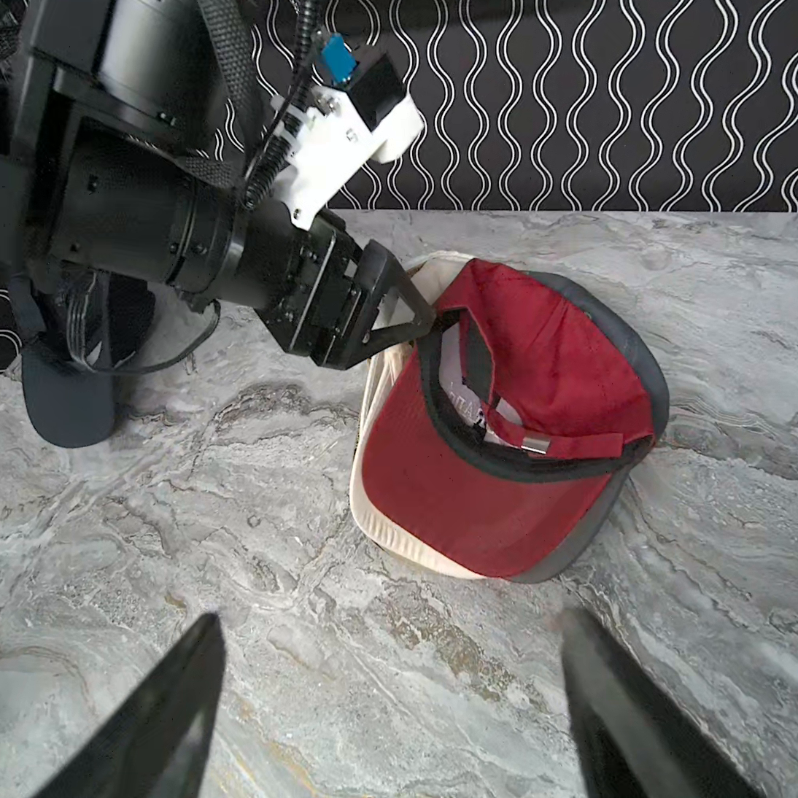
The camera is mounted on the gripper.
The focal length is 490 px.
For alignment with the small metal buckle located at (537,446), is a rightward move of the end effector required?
Yes

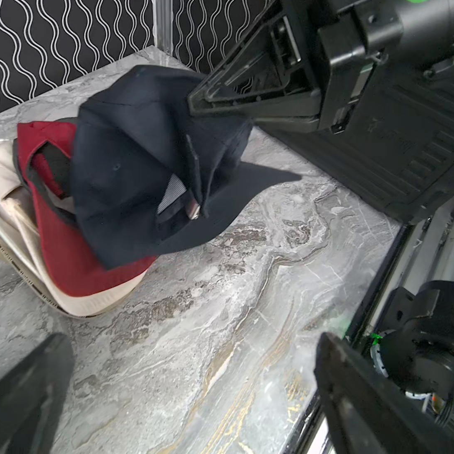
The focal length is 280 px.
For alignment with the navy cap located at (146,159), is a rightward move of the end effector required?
No

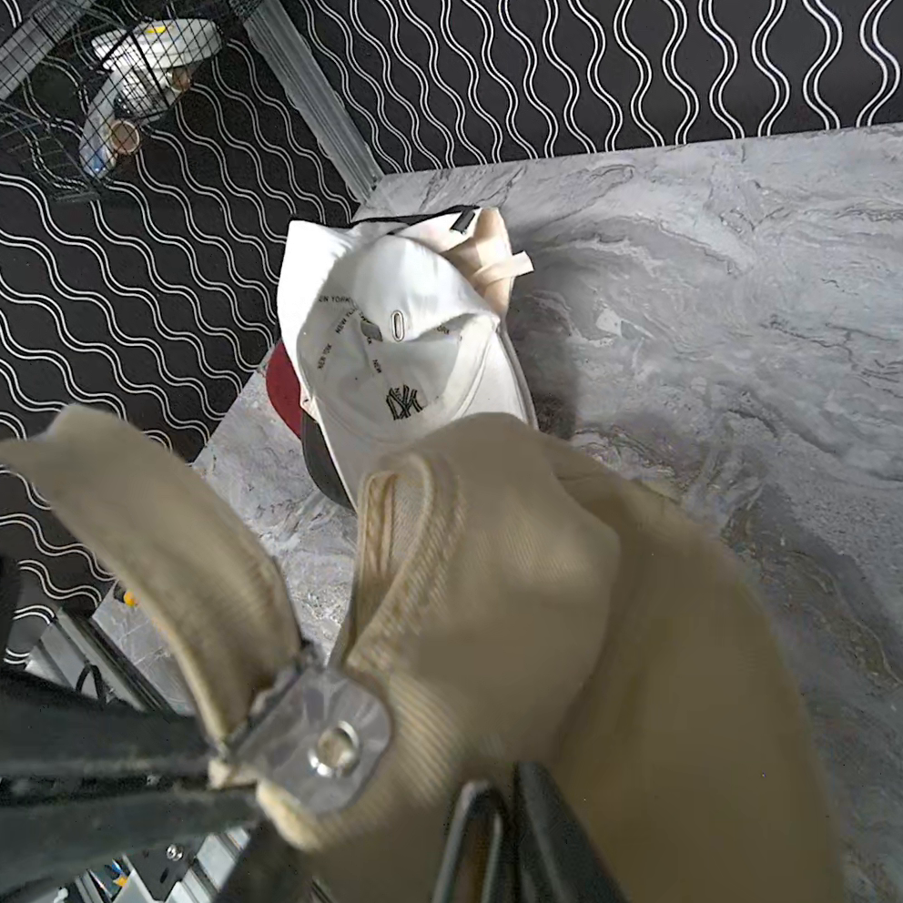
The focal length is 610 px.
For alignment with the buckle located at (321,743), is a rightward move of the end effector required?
No

